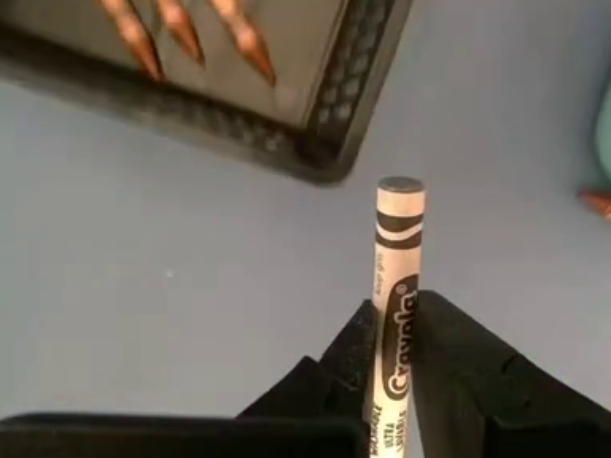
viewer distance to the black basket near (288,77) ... 177 mm
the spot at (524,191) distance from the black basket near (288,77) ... 95 mm
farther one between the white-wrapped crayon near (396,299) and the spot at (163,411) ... the spot at (163,411)
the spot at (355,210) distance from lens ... 186 mm
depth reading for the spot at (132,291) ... 189 mm
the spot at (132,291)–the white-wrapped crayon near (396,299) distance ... 125 mm
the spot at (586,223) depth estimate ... 188 mm
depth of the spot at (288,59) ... 177 mm
